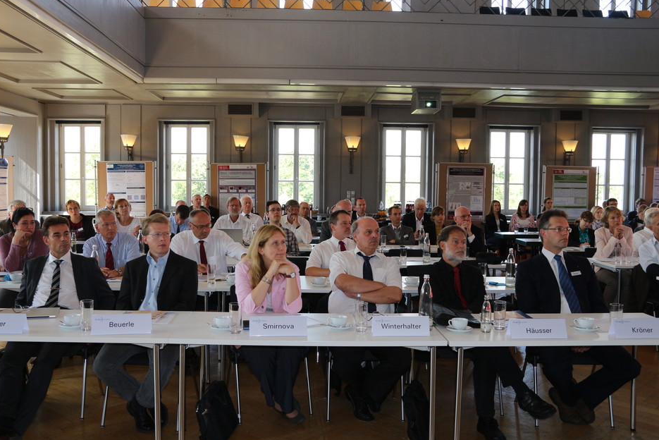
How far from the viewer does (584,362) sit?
141 inches

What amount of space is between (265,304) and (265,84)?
6780mm

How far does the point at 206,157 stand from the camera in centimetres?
1283

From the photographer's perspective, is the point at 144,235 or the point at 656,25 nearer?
the point at 144,235

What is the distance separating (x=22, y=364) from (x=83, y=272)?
29.5 inches

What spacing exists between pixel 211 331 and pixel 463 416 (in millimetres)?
1922

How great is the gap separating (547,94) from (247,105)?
20.8 ft

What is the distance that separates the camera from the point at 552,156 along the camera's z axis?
43.4 ft

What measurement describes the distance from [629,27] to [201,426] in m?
10.1

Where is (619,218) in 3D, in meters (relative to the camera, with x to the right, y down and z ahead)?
(3.64, -0.02, 6.93)

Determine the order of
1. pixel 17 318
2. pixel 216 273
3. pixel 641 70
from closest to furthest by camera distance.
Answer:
pixel 17 318 < pixel 216 273 < pixel 641 70

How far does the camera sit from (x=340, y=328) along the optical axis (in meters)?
3.09

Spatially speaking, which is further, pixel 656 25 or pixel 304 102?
pixel 304 102

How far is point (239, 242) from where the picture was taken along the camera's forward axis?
606 centimetres

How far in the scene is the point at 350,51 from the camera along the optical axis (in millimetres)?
9424

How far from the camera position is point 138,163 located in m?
12.4

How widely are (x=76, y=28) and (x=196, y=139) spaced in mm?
6187

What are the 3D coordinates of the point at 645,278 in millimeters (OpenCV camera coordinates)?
(3029, 563, 5295)

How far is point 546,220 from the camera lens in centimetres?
391

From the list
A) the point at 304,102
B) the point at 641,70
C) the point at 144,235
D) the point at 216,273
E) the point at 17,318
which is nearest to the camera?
the point at 17,318

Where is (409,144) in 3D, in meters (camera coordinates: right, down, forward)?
(1.91, -1.78, 13.14)

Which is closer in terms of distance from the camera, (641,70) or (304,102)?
(641,70)

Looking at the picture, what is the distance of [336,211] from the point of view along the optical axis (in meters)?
5.59
